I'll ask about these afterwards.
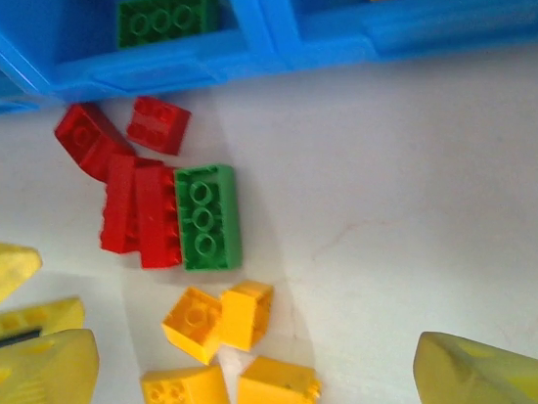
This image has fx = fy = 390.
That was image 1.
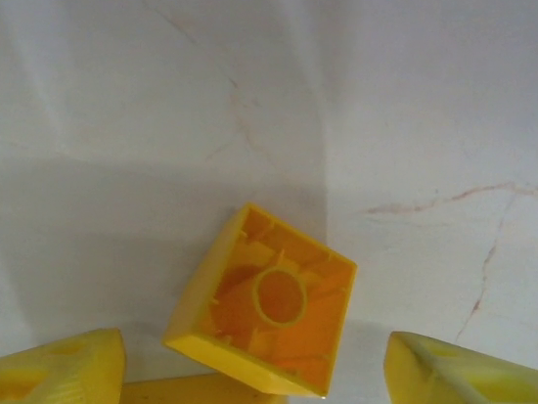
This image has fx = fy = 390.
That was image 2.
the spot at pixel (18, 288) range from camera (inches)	3.9
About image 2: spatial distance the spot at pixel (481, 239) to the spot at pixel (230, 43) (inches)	3.2
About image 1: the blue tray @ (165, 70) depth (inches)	8.2
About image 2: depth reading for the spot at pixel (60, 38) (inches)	3.2
